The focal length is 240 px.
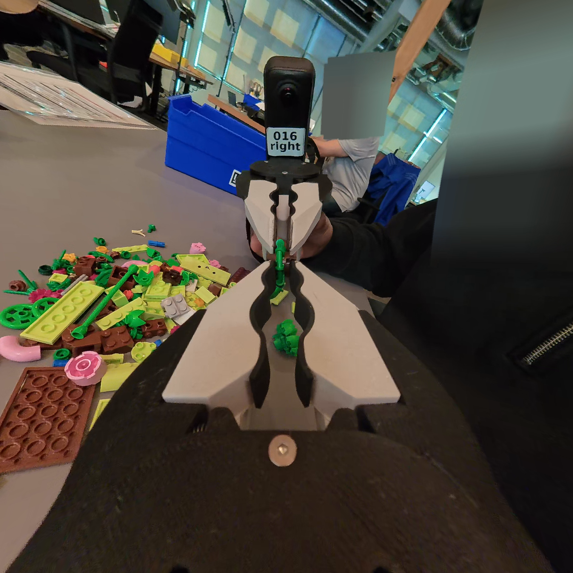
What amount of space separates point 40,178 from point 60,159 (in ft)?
0.211

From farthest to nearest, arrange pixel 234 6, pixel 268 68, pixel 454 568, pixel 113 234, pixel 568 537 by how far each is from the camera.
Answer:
pixel 234 6 > pixel 113 234 > pixel 268 68 > pixel 568 537 > pixel 454 568

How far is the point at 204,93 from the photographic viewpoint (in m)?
4.637

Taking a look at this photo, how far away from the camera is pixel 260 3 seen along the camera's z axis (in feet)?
15.775

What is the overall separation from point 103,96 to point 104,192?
203.0cm

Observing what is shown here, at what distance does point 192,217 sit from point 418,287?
328 millimetres

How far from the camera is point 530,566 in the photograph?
40 mm

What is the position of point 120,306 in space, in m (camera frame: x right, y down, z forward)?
(-0.122, 0.015, 0.177)

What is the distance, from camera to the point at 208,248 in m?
0.299

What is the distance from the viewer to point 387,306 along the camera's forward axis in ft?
1.248

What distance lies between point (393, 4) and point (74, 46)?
12.983ft

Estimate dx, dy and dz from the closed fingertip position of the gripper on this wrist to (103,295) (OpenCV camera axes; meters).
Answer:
(-0.134, 0.021, 0.023)

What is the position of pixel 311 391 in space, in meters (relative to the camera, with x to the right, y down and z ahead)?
(0.007, 0.032, 0.072)

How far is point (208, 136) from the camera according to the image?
1.336 feet

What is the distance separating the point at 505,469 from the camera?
0.564 ft

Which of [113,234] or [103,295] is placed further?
[113,234]

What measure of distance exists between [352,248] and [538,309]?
0.231 metres

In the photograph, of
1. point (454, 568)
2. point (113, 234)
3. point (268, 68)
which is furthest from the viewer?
point (113, 234)

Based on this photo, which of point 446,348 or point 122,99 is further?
point 122,99

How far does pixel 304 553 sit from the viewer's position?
0.125ft

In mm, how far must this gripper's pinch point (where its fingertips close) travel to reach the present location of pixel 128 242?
183

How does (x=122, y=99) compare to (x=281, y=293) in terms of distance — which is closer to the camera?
(x=281, y=293)

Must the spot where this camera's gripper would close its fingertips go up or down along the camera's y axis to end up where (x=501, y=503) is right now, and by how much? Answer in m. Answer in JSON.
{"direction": "down", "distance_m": 0.056}

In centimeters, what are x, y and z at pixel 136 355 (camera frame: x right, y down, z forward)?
(-9.9, 4.5, 15.9)

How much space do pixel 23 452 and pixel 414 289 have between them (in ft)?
1.235

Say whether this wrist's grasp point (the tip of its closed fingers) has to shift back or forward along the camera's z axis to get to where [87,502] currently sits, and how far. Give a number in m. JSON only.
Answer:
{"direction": "back", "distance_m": 0.107}

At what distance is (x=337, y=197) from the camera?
1864 millimetres
